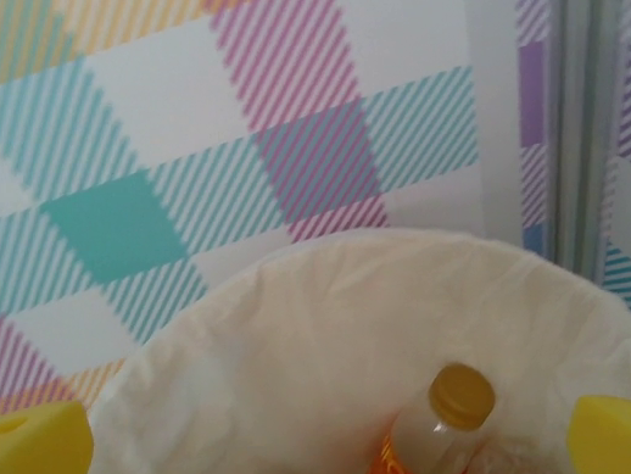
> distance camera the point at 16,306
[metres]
~0.416 m
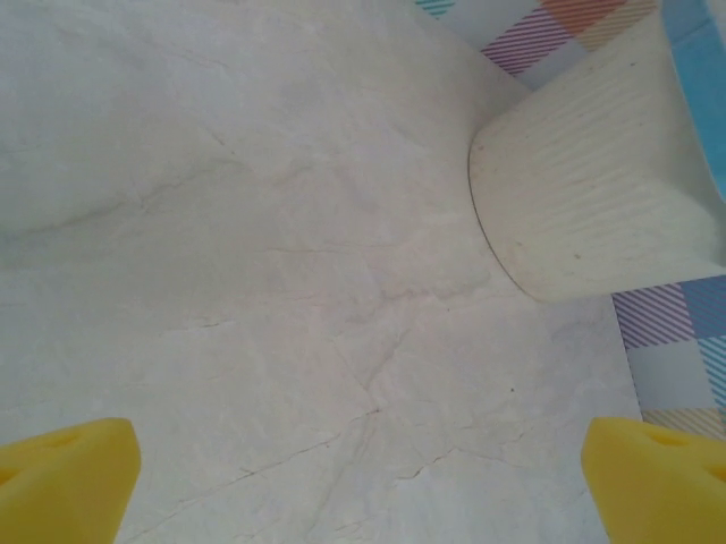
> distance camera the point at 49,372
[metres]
~0.185 m
